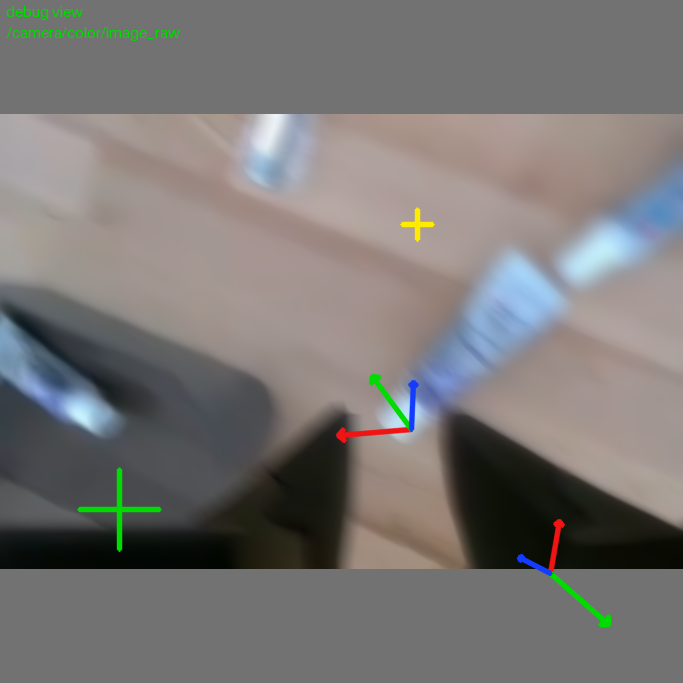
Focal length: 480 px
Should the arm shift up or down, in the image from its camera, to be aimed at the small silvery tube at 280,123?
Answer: up
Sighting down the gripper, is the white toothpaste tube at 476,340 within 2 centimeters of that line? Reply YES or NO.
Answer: NO
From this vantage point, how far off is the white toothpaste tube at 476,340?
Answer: roughly 21.5 centimeters
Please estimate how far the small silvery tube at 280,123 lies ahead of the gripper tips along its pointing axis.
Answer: roughly 16.0 centimeters
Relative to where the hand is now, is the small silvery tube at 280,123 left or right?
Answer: left
